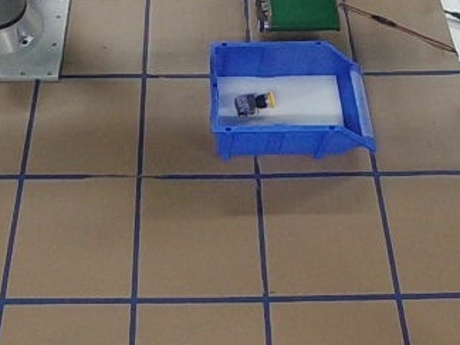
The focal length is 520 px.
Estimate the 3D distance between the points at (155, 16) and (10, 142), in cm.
44.5
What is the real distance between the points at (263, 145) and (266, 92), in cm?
11.2
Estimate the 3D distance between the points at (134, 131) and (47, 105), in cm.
20.4
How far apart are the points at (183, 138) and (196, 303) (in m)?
0.330
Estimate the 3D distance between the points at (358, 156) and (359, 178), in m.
0.047
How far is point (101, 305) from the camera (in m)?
0.940
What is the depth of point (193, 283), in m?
0.959
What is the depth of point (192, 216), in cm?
102.4
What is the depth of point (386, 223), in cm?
100.8
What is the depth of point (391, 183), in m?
1.050
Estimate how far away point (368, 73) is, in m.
1.182
